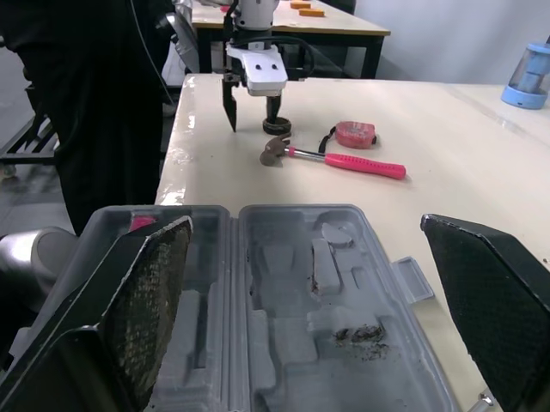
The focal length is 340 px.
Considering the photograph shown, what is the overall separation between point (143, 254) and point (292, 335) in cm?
18.0

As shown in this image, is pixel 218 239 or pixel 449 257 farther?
pixel 218 239

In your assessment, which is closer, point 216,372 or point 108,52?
point 216,372

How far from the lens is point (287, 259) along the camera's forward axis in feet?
0.925

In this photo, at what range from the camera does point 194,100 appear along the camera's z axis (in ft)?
1.932

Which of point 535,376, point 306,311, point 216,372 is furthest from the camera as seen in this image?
point 306,311

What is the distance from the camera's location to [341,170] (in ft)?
1.402

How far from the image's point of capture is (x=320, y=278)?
26.3cm

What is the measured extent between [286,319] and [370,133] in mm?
319

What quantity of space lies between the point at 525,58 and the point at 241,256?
71.8 centimetres

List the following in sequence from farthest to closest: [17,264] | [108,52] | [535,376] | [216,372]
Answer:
[108,52] > [17,264] > [216,372] > [535,376]

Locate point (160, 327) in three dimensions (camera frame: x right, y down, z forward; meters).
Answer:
(-0.026, 0.027, 0.074)

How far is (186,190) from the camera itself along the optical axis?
372 millimetres

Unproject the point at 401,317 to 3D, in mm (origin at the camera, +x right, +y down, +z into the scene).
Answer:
(89, 79, 239)

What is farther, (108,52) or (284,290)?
(108,52)

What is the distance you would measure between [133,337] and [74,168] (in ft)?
3.179

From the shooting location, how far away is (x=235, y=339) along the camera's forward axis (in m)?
0.212

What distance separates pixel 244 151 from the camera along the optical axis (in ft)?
1.467

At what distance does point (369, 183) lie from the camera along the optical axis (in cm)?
40.8

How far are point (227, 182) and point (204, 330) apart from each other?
0.665ft

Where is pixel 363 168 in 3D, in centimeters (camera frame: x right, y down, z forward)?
(10.6, -4.6, 41.2)

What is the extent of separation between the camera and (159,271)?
74 mm

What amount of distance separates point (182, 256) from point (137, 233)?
0.018 m
